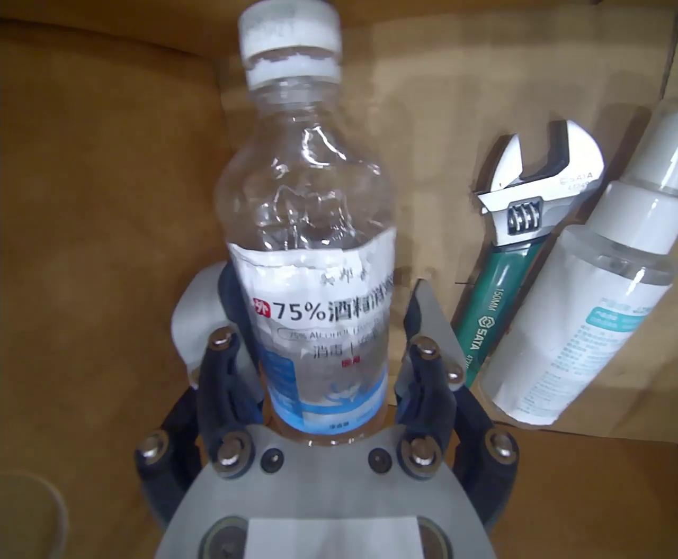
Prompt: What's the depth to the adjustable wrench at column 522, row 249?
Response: Around 11.0 centimeters

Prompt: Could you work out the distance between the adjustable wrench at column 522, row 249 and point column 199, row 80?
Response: Around 16.3 centimeters

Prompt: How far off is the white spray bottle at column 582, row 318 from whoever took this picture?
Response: Around 9.1 centimeters

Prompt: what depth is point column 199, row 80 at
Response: Around 10.8 centimeters

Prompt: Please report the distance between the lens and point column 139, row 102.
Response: Around 8.6 centimeters

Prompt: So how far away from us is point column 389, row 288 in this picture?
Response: Around 10.0 centimeters

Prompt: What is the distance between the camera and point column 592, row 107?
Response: Around 8.2 centimeters

